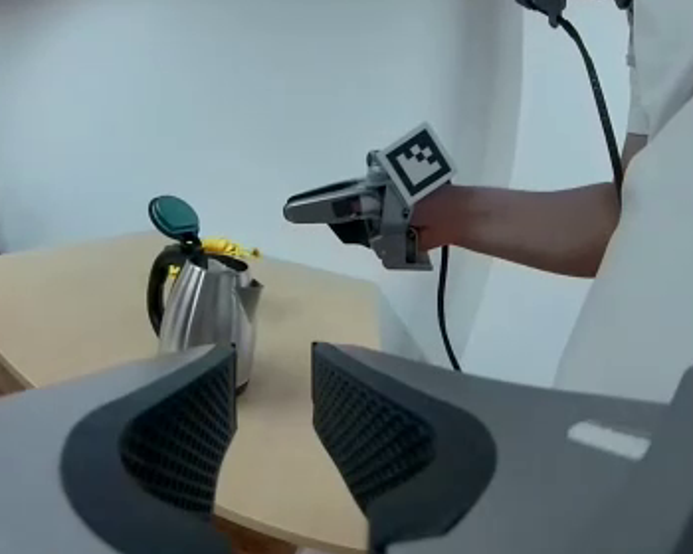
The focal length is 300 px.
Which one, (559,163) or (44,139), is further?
(44,139)

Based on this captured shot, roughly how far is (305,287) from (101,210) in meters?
1.37

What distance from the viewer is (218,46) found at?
1025 mm

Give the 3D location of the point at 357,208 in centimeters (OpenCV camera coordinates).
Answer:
(1.3, -7.4, 32.6)

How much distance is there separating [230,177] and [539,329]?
136.6 cm

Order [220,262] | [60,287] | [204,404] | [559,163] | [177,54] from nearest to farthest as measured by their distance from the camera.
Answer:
[204,404]
[220,262]
[60,287]
[559,163]
[177,54]

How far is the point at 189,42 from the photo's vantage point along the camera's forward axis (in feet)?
3.36

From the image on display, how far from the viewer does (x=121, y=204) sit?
1.33 meters

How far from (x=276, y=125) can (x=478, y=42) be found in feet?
3.04

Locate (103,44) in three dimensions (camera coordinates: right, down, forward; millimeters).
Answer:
(-1416, -1333, 1040)

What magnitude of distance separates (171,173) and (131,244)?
51.3 cm

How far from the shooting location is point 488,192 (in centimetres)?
32.8

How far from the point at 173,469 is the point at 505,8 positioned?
1.47 m

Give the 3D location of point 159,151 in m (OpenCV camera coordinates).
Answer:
(-0.932, -0.603, 1.211)

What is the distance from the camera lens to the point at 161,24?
0.99 m

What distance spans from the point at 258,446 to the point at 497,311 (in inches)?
35.49

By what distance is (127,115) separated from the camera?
1.17 meters

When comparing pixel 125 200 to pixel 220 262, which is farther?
pixel 125 200

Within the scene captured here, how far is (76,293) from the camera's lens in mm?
532

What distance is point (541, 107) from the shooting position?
0.82 metres

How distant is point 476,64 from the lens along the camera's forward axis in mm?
994

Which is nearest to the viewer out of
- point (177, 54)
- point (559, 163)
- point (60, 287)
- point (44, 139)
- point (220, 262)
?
point (220, 262)

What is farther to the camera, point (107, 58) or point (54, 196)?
point (54, 196)
